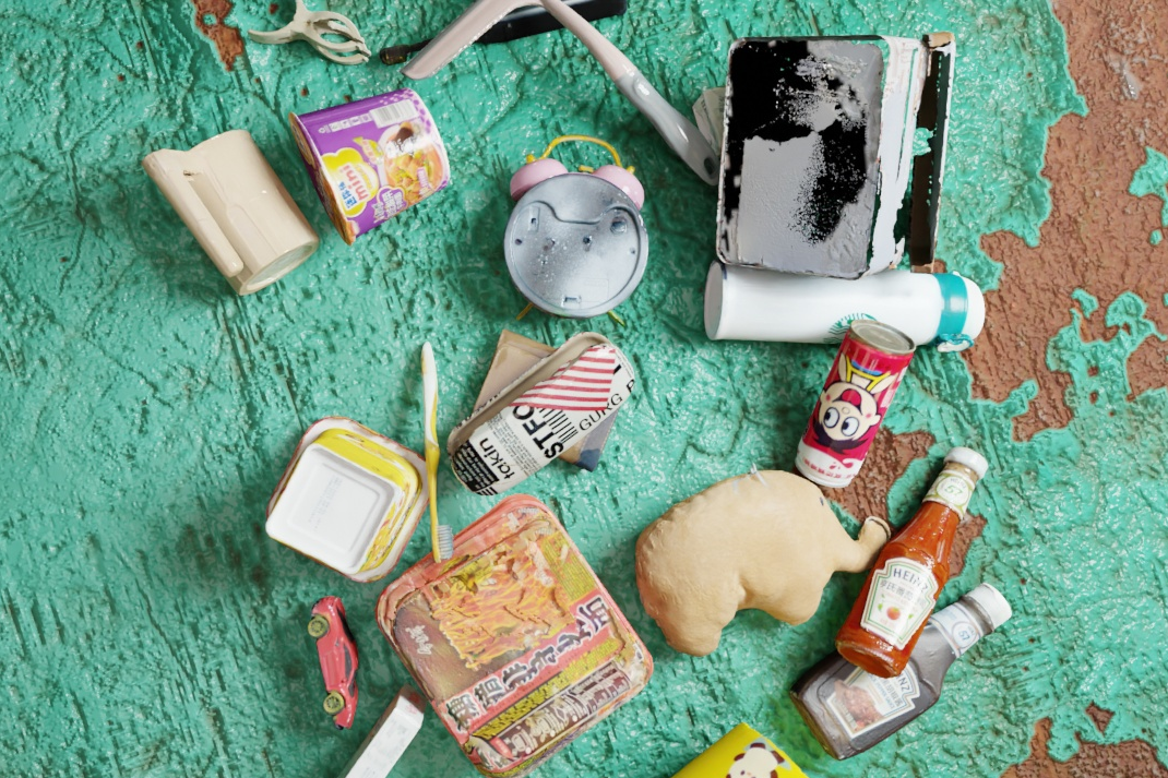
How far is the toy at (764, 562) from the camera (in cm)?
82.6
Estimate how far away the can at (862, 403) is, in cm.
81.4
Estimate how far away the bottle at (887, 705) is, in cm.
84.6
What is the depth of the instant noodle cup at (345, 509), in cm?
77.7
